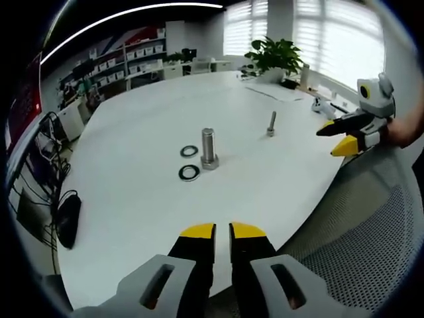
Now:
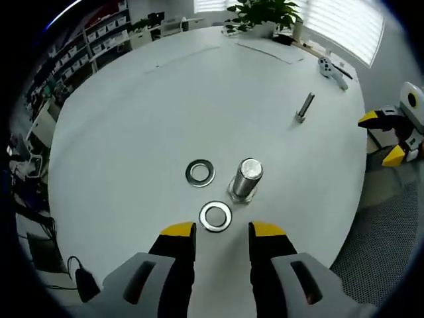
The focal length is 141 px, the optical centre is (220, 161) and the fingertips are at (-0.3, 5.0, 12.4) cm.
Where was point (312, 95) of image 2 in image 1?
[275, 112]
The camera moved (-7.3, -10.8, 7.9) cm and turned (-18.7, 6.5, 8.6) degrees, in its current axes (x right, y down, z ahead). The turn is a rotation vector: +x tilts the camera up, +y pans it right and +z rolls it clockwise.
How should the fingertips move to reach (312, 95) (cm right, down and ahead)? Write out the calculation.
In image 1: (275, 112)
Lens distortion: too large to triangulate
Depth by eye ~ 16.3 cm
Right of the camera ~ 14.1 cm
Down from the camera ~ -10.1 cm
From the fingertips = (right, down, depth) - fingertips = (14.1, -10.1, 16.3) - (-0.3, 5.0, 12.4) = (14.4, -15.1, 3.9) cm
Would the fingertips close on that exact spot? no
